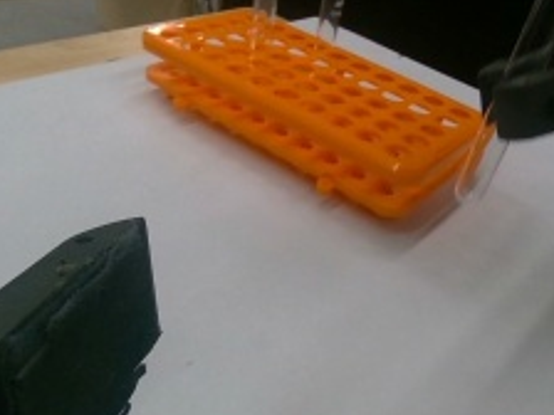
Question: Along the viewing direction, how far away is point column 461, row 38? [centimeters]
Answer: 112.1 centimeters

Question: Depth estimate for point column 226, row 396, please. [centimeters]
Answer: 23.4 centimeters

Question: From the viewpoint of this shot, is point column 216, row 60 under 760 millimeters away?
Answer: yep

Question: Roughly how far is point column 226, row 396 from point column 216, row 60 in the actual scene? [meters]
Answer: 0.253 meters

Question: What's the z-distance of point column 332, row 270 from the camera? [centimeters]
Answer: 30.4 centimeters

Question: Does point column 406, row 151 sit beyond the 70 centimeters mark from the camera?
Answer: nope

